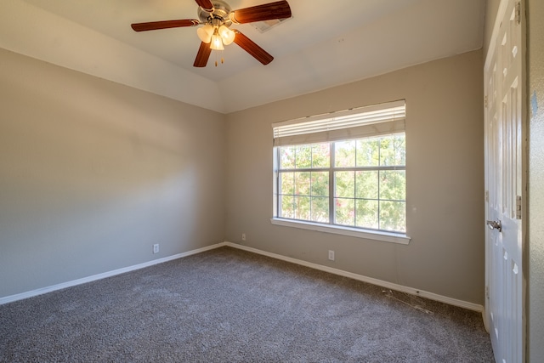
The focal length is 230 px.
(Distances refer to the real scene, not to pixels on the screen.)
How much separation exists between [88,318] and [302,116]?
329 centimetres

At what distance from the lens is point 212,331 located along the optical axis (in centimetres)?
188

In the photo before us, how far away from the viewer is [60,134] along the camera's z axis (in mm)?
2592

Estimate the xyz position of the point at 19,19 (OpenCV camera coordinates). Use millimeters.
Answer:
(-2365, -1519, 2131)

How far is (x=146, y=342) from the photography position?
68.7 inches

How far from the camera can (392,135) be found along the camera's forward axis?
8.63ft

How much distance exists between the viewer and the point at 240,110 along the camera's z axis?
412 cm

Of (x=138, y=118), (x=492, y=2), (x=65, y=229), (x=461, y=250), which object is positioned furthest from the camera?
(x=138, y=118)

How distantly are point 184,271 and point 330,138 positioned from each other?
2.69 m

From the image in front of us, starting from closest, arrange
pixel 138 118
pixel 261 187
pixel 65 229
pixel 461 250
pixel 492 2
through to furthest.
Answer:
pixel 492 2 → pixel 461 250 → pixel 65 229 → pixel 138 118 → pixel 261 187

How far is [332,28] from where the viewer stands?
2383mm

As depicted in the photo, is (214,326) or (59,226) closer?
(214,326)

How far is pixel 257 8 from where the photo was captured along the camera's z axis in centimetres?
156

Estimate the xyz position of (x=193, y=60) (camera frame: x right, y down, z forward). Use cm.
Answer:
(-108, -166, 313)

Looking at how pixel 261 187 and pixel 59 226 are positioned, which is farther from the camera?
pixel 261 187

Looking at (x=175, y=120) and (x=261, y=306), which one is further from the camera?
(x=175, y=120)

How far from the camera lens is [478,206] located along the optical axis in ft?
7.01

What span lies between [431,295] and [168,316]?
8.56 ft

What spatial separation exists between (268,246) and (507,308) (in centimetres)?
291

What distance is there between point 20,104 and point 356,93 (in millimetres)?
3692

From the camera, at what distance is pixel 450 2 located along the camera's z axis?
1.96m

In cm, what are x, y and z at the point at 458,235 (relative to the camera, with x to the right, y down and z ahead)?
(183, 52, 223)

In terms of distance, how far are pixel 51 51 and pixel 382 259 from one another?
4327 millimetres
